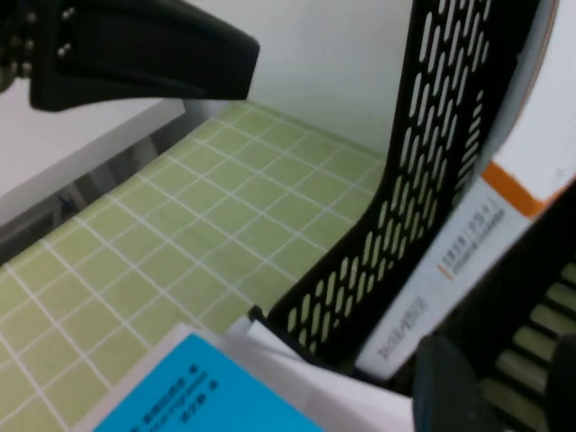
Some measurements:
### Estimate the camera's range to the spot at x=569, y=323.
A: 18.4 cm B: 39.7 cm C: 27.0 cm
B: 39.7 cm

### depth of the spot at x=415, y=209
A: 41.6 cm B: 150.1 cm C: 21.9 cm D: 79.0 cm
A: 41.6 cm

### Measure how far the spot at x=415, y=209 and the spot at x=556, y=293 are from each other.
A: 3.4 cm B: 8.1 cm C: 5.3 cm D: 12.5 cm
D: 12.5 cm

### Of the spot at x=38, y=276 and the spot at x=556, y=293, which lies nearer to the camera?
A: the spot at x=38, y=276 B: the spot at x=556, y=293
B: the spot at x=556, y=293

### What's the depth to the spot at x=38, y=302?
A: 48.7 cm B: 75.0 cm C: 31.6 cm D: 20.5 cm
A: 48.7 cm

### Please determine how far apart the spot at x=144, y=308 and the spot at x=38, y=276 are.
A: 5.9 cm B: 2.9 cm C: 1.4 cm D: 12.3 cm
D: 12.3 cm

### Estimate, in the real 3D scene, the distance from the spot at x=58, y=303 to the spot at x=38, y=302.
2.0 cm.

